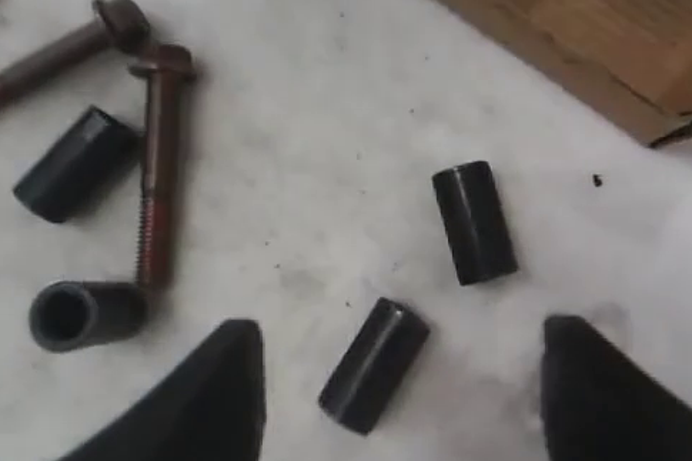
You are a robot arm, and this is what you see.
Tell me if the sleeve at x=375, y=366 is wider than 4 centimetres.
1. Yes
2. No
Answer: 2
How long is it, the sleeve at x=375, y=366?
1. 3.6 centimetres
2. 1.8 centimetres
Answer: 1
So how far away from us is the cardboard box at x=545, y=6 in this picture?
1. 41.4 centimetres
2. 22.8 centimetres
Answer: 2
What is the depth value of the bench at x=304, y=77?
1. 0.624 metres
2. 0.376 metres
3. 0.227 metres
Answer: 3
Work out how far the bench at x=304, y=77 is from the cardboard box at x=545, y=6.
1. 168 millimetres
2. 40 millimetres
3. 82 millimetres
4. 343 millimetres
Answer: 3
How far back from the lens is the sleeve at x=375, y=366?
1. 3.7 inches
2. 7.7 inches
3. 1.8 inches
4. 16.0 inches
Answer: 2
